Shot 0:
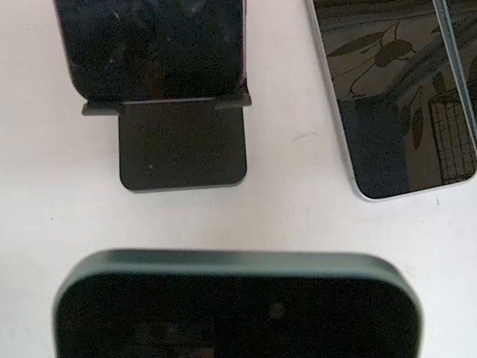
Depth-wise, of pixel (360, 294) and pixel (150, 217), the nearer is pixel (360, 294).
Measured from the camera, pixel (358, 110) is 24.7cm away.
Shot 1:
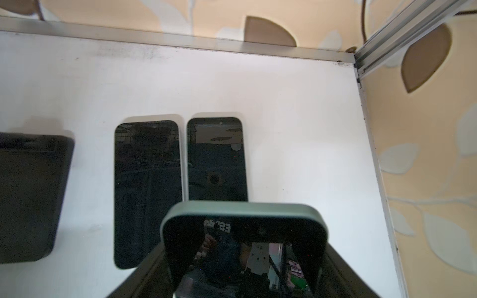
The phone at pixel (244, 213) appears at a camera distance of 6.7cm.
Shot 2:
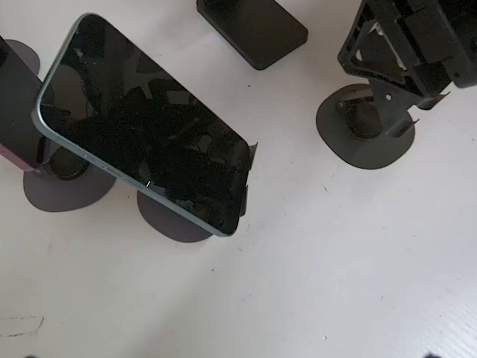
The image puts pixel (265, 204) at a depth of 32.0cm.
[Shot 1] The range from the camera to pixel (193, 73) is 23.4cm.
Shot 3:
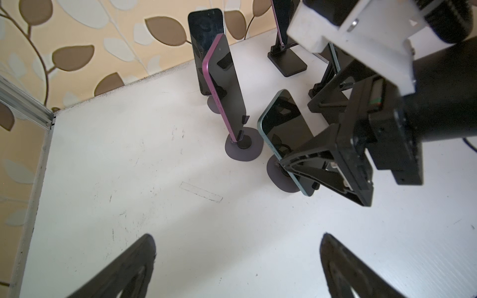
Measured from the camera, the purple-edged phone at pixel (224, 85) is 23.0cm away.
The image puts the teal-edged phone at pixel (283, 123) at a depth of 21.7cm.
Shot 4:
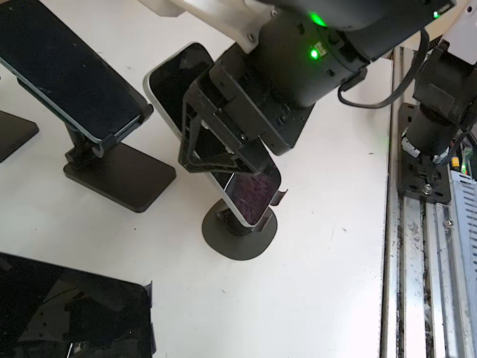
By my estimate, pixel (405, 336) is 29.2cm from the camera.
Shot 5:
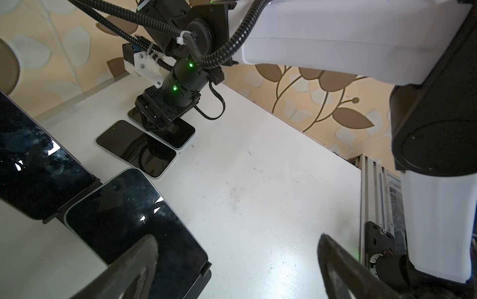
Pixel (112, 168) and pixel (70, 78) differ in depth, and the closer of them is pixel (112, 168).
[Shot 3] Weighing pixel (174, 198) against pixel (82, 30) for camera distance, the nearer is pixel (174, 198).
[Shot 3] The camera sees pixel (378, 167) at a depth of 12.0cm.
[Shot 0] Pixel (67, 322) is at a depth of 8.1cm.
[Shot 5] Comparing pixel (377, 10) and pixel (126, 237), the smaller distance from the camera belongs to pixel (377, 10).
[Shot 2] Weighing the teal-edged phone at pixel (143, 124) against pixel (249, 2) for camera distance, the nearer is the teal-edged phone at pixel (143, 124).
